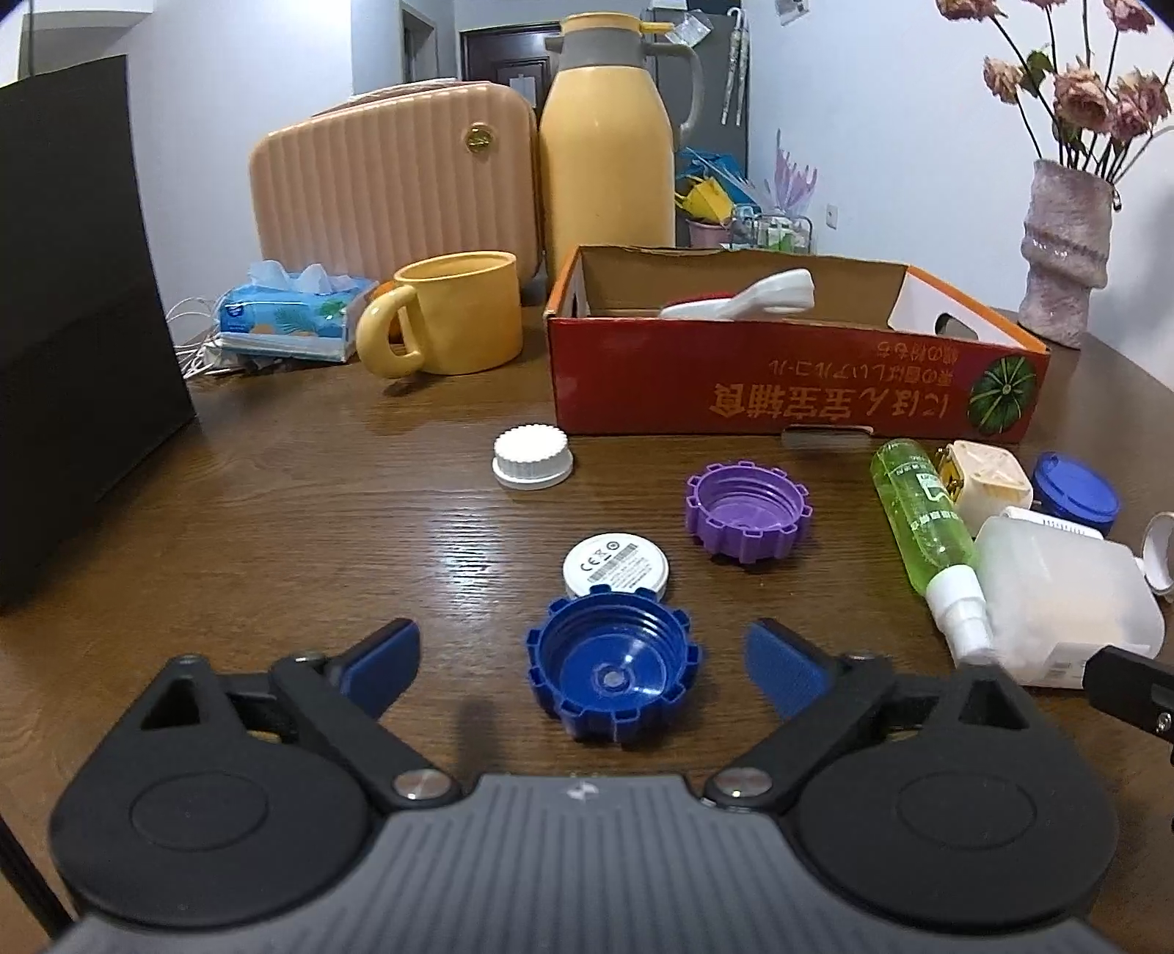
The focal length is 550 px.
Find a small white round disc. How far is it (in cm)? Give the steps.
Pixel: (616, 565)
Edge pixels: (563, 565), (668, 564)
Size in pixels = √((668 - 563)² + (565 - 564)²) = 105 px
Physical size ≈ 4.1 cm
Depth = focal length · physical size / size in pixels = 550 · 4.1 / 105 = 21.5 cm
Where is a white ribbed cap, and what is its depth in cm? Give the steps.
Pixel: (531, 456)
Edge pixels: (493, 457), (573, 457)
Size in pixels = 573 - 493 = 80 px
Physical size ≈ 4.0 cm
Depth = focal length · physical size / size in pixels = 550 · 4.0 / 80 = 27.5 cm
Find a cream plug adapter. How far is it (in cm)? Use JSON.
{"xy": [984, 478], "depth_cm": 20.9}
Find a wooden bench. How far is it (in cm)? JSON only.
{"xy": [308, 514], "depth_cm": 26.3}
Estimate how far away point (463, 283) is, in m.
0.359
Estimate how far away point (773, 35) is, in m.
1.770
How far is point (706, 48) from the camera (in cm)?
218.7
